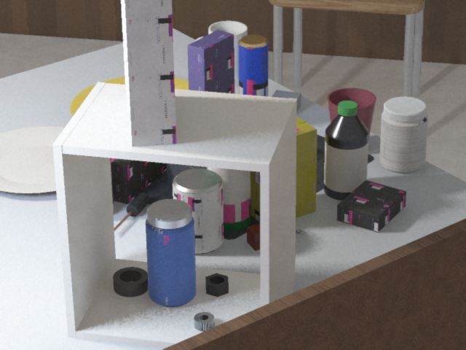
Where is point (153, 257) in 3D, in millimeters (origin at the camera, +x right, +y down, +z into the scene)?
(-108, 112, 1990)

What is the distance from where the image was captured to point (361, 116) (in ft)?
7.888

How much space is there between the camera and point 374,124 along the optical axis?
14.571 ft

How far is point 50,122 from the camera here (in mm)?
2572

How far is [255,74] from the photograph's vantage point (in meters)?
2.551

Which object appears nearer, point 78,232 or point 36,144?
point 78,232

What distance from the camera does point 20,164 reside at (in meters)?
2.423

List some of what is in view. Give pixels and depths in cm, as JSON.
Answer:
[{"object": "can", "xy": [253, 65], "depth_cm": 254.4}, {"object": "gear", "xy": [204, 321], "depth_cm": 197.1}]

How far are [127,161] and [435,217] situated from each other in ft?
1.610

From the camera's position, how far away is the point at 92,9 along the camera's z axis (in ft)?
16.402

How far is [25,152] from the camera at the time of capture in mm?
2460

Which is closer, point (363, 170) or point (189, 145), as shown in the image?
point (189, 145)

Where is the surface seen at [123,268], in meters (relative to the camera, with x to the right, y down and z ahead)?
(-0.157, 0.134, 2.082)

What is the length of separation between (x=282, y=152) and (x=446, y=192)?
0.536 meters

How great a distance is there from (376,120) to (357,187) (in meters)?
2.183

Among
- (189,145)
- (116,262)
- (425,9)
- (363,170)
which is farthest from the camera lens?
(425,9)

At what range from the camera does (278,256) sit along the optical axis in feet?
6.321

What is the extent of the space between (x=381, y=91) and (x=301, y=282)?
8.569ft
